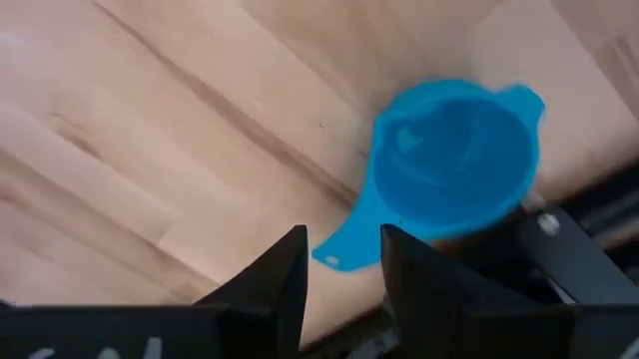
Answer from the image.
How far must the end effector travel sideways and vertically to aim directly at the light blue cup (mm)? Format: JSON Positive means right and up.
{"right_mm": 65, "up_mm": 4}
Checking: how far is the light blue cup from my camera right now (mm)? Format: JSON
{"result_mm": 178}
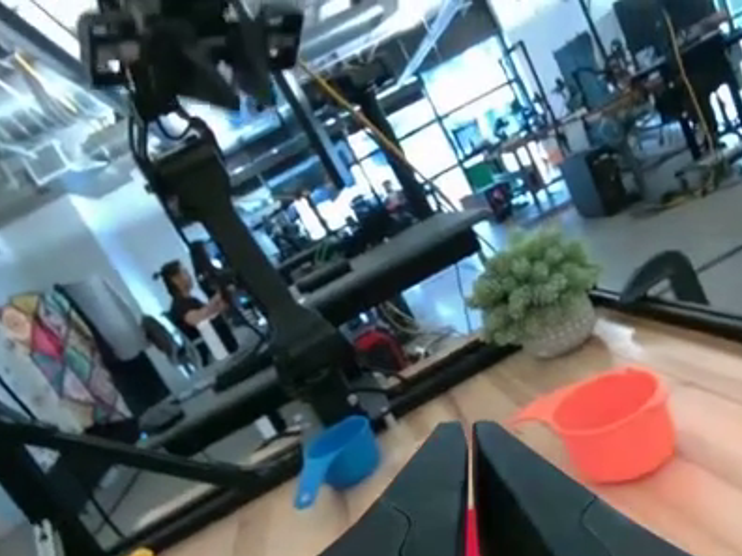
Checking: how far is the orange cup located at x=630, y=420 from my camera right now (mm)? Format: JSON
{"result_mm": 416}
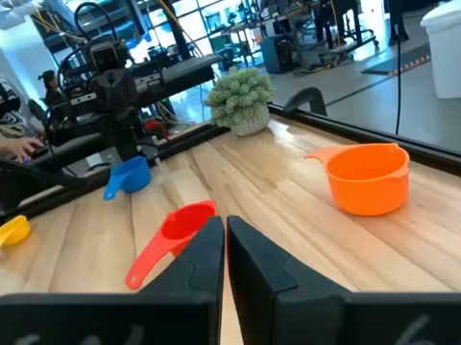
Checking: how far is the orange cup located at x=367, y=168 from my camera right now (mm)? Format: JSON
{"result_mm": 378}
